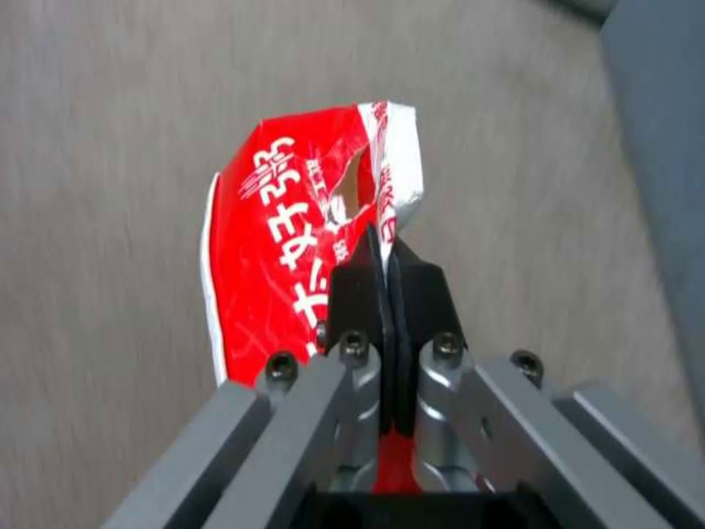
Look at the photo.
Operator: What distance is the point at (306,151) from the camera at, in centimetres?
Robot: 16.2 cm
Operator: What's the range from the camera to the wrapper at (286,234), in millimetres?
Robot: 152 mm
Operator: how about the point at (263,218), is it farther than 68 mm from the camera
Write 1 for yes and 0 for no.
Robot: 1
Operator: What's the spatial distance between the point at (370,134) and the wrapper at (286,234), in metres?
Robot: 0.049 m
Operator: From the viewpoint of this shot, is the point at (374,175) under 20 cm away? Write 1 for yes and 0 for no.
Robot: 1
